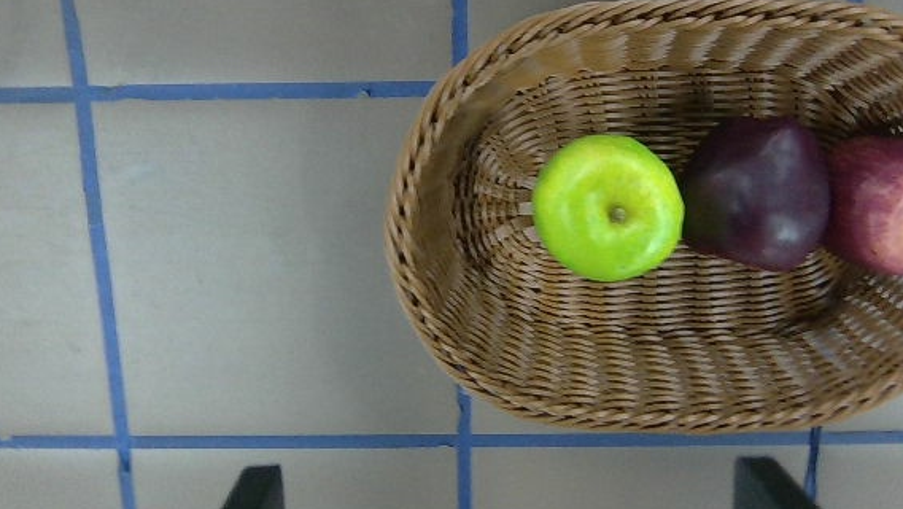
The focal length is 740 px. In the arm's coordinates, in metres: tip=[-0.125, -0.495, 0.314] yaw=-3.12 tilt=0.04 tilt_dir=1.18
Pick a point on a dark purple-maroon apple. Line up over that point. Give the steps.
Dark purple-maroon apple: at (755, 191)
Going straight down, the gripper lands at: (478, 230)
Error right in the image ~ 0.144 m
Error up in the image ~ 0.030 m
Image right, in the arm's axes = (cos(yaw), sin(yaw)) = (cos(-3.12), sin(-3.12)) = (-1.000, -0.022)
Image up, in the arm's axes = (-sin(yaw), cos(yaw)) = (0.022, -1.000)
Move = error right * image right + error up * image up = 0.144 * (-1.000, -0.022) + 0.030 * (0.022, -1.000) = (-0.143, -0.033) m
Target = tip + move = (-0.125, -0.495) + (-0.143, -0.033) = (-0.268, -0.528) m
Distance to move = sqrt((-0.143)**2 + (-0.033)**2) = 0.147 m
Lined up to begin with (within 0.02 m)? 0.147 >= 0.02, so no
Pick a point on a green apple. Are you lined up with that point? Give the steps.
Green apple: at (608, 204)
Going straight down, the gripper lands at: (478, 230)
Error right in the image ~ 0.067 m
Error up in the image ~ 0.026 m
Image right, in the arm's axes = (cos(yaw), sin(yaw)) = (cos(-3.12), sin(-3.12)) = (-1.000, -0.022)
Image up, in the arm's axes = (-sin(yaw), cos(yaw)) = (0.022, -1.000)
Move = error right * image right + error up * image up = 0.067 * (-1.000, -0.022) + 0.026 * (0.022, -1.000) = (-0.066, -0.027) m
Target = tip + move = (-0.125, -0.495) + (-0.066, -0.027) = (-0.191, -0.522) m
Distance to move = sqrt((-0.066)**2 + (-0.027)**2) = 0.071 m
Lined up (within 0.02 m)? 0.071 >= 0.02, so no
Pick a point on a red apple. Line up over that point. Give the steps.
Red apple: at (894, 186)
Going straight down, the gripper lands at: (478, 230)
Error right in the image ~ 0.215 m
Error up in the image ~ 0.031 m
Image right, in the arm's axes = (cos(yaw), sin(yaw)) = (cos(-3.12), sin(-3.12)) = (-1.000, -0.022)
Image up, in the arm's axes = (-sin(yaw), cos(yaw)) = (0.022, -1.000)
Move = error right * image right + error up * image up = 0.215 * (-1.000, -0.022) + 0.031 * (0.022, -1.000) = (-0.214, -0.036) m
Target = tip + move = (-0.125, -0.495) + (-0.214, -0.036) = (-0.339, -0.531) m
Distance to move = sqrt((-0.214)**2 + (-0.036)**2) = 0.217 m
Lined up to begin with (within 0.02 m)? 0.217 >= 0.02, so no
